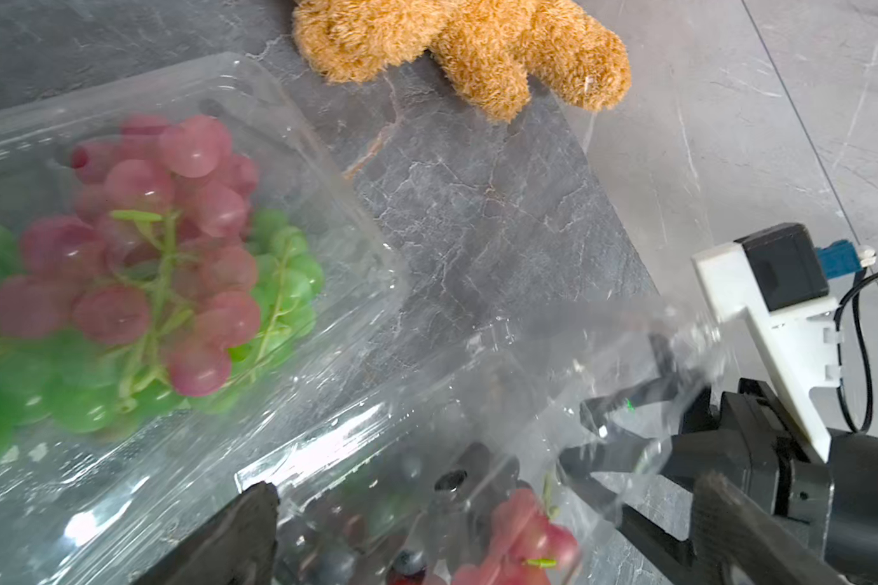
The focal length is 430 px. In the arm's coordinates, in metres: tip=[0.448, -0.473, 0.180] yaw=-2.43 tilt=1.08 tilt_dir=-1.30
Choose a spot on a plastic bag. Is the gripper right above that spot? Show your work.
Plastic bag: at (9, 549)
Going straight down, the gripper lands at: (296, 503)
Offset right in the picture ≈ -0.091 m
Offset up in the picture ≈ -0.012 m
Picture right, in the arm's axes = (cos(yaw), sin(yaw)) = (cos(-2.43), sin(-2.43)) = (-0.757, -0.653)
Picture up, in the arm's axes = (-sin(yaw), cos(yaw)) = (0.653, -0.757)
Move = offset right × picture right + offset up × picture up = -0.091 × (-0.757, -0.653) + (-0.012) × (0.653, -0.757) = (0.061, 0.069) m
New position = tip + move = (0.448, -0.473) + (0.061, 0.069) = (0.509, -0.404) m
Length of the move = √(0.061² + 0.069²) = 0.092 m
Lined up (within 0.02 m)? 0.092 ≥ 0.02, so no
